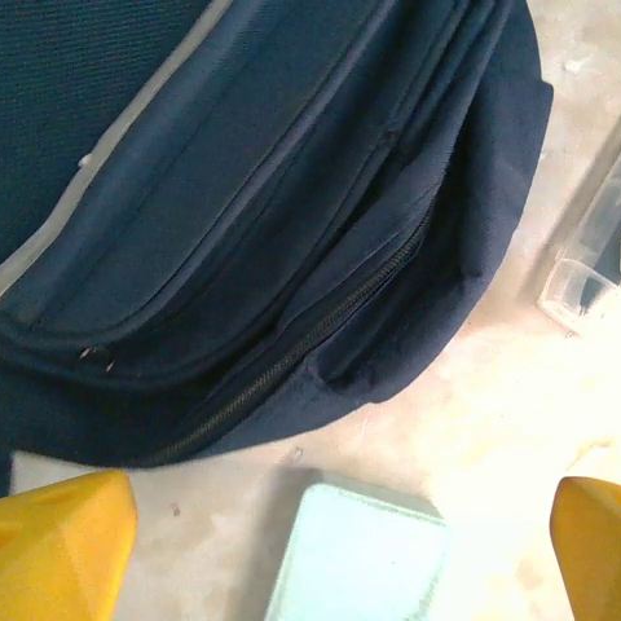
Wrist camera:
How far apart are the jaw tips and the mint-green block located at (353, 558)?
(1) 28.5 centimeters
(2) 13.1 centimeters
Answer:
(2) 13.1 centimeters
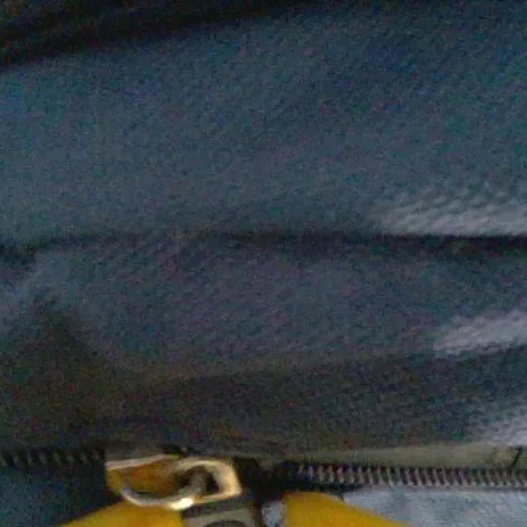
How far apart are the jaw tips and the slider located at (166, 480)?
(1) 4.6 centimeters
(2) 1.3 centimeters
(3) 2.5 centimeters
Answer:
(2) 1.3 centimeters
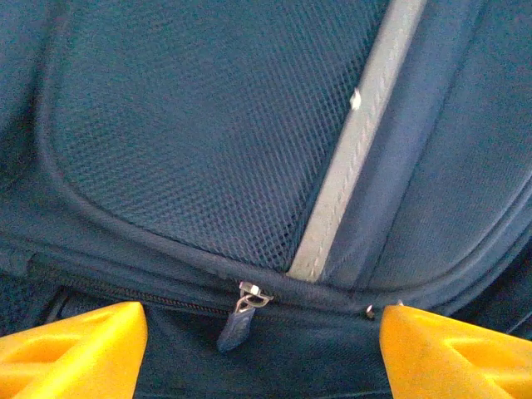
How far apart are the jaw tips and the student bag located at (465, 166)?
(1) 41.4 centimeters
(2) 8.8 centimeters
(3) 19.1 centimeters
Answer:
(2) 8.8 centimeters
